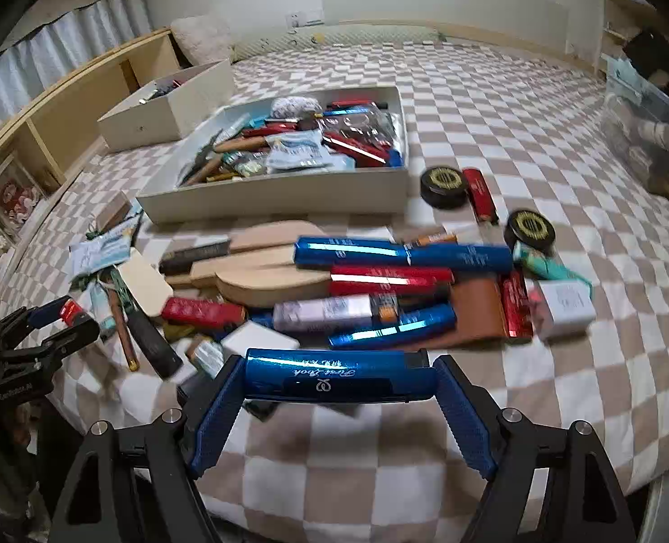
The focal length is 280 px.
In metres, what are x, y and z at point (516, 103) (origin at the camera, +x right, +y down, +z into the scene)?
(0.375, -0.360, 0.411)

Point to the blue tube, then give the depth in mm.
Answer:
[325, 374], 98 mm

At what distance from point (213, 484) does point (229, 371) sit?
4.34 inches

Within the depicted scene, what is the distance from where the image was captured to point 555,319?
0.439 feet

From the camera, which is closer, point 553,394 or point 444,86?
point 553,394

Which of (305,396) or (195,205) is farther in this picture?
(195,205)

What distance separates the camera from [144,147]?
1.660ft

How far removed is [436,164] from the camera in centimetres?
28.8

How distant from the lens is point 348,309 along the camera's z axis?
165mm

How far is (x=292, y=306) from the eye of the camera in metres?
0.175

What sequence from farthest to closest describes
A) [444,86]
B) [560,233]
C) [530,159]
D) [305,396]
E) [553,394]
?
[444,86] → [530,159] → [560,233] → [553,394] → [305,396]

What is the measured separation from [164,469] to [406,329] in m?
0.145

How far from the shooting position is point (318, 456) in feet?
0.429

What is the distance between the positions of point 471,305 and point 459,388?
100 millimetres

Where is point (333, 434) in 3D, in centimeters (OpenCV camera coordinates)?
(-0.1, 9.1, 13.8)

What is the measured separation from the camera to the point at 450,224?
0.762 feet

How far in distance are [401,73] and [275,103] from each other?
350mm

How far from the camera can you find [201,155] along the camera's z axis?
0.312m
